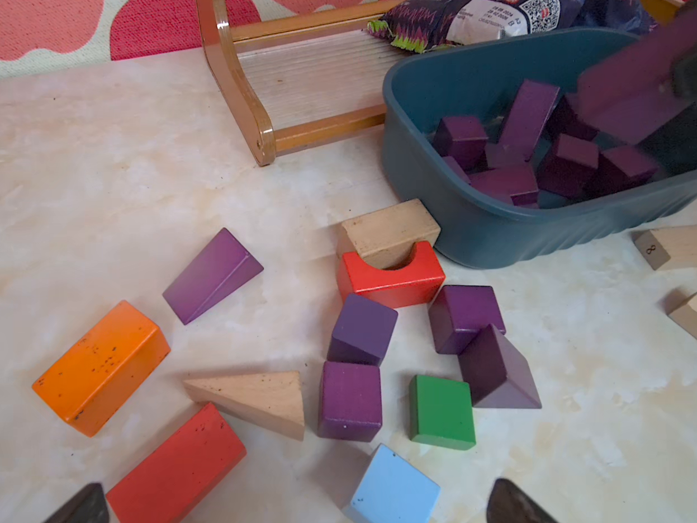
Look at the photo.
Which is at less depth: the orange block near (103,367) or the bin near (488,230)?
the orange block
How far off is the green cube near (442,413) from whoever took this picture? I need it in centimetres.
19.5 cm
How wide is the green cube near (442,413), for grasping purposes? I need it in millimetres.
32 mm
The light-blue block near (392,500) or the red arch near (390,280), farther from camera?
the red arch
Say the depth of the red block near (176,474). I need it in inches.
7.0 in
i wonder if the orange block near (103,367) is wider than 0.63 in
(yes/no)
yes
